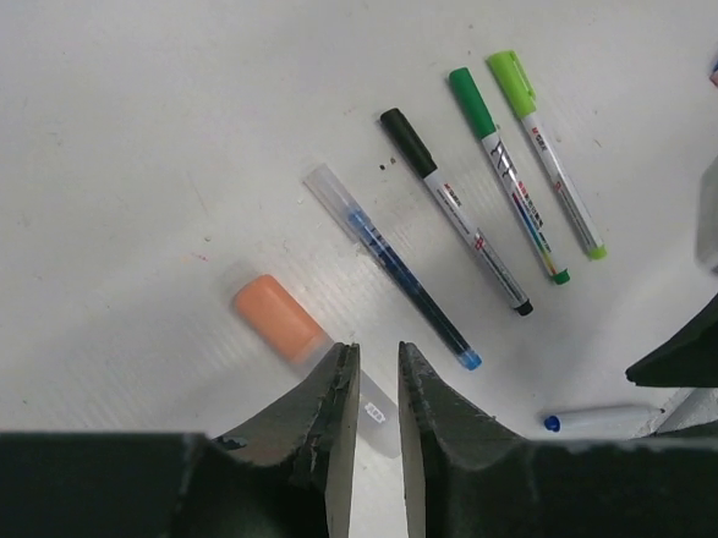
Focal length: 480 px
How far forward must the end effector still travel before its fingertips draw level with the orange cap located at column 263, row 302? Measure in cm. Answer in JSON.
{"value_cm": 6.3}
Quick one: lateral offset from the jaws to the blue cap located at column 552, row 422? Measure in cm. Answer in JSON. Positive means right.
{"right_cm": 10.4}
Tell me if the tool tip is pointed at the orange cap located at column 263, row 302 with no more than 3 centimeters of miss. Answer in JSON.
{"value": false}
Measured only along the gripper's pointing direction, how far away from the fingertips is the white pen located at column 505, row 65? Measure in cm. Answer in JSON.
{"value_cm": 20.5}
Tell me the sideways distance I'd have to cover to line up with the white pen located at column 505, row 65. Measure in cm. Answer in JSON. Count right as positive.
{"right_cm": 7.3}
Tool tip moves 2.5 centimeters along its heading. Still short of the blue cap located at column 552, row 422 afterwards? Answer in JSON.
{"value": true}
